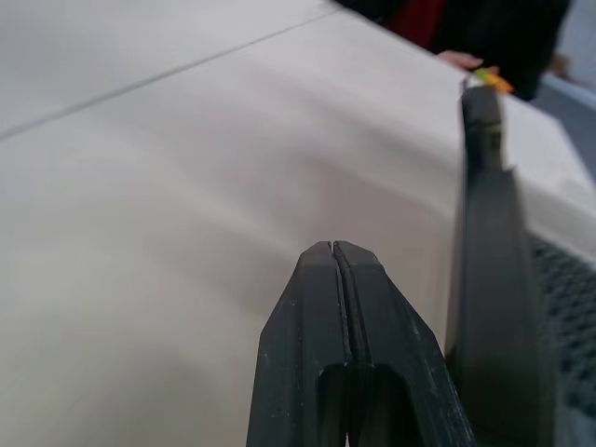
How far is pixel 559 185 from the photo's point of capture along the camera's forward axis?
379mm

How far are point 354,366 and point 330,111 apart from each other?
10.44 inches

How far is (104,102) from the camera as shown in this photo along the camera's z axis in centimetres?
20.6

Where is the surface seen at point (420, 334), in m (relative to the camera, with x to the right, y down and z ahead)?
(0.021, 0.019, 0.063)

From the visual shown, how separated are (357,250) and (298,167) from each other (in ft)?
0.49

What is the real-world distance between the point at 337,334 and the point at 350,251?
0.02 metres

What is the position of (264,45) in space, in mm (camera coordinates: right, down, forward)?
(-33, -177, 356)

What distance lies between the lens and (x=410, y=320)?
0.06 m

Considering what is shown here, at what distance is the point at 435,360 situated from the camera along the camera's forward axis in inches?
2.37

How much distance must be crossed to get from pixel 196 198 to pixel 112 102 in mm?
88

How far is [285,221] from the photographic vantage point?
186 mm

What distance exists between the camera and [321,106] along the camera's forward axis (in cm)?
29.8

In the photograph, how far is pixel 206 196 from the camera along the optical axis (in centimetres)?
18.0

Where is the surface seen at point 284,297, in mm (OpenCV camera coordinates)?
(-3, 14, 72)

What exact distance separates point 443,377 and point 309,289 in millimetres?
27

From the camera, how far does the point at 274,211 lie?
0.19 meters

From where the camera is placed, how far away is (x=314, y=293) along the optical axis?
0.07 meters
